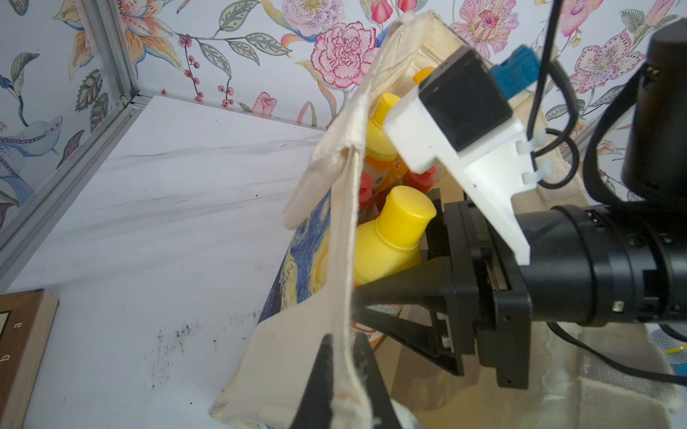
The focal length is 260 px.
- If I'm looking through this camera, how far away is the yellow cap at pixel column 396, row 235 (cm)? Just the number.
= 14.0
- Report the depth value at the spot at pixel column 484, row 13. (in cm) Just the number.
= 51.7
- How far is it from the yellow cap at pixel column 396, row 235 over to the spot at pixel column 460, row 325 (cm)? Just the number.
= 5.0
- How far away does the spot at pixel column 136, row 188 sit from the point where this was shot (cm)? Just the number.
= 38.7
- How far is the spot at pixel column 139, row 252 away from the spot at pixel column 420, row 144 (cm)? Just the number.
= 37.9
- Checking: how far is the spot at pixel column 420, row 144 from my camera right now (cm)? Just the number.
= 10.6
